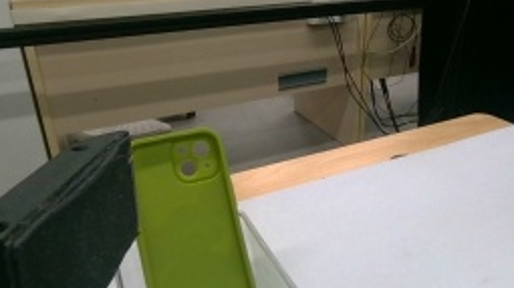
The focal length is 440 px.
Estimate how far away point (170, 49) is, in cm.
143.1
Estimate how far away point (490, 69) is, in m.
1.576
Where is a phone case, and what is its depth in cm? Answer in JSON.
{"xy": [202, 286], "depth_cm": 32.4}
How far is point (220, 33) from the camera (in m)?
1.489
